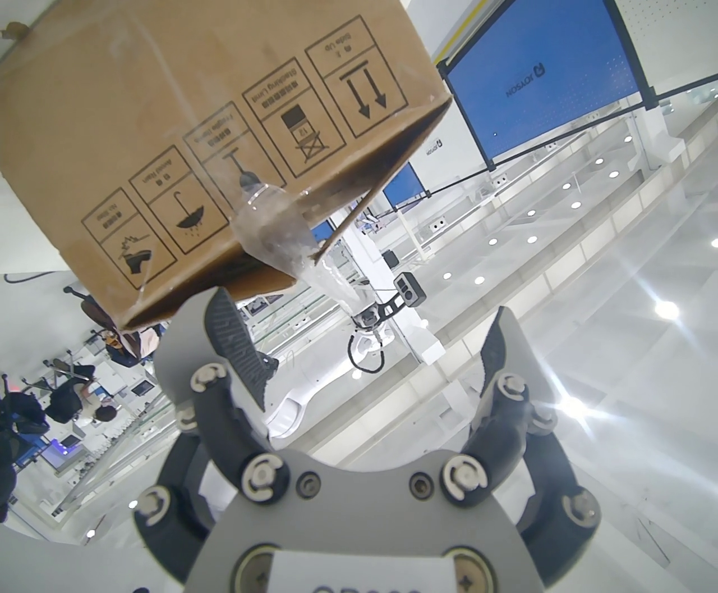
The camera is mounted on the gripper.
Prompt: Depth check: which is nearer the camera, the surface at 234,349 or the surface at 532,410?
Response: the surface at 532,410

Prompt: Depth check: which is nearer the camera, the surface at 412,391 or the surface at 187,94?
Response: the surface at 187,94

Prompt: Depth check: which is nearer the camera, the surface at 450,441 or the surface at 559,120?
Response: the surface at 559,120

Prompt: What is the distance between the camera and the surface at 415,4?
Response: 1.37m

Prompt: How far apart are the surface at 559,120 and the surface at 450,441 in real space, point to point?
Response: 5.75m

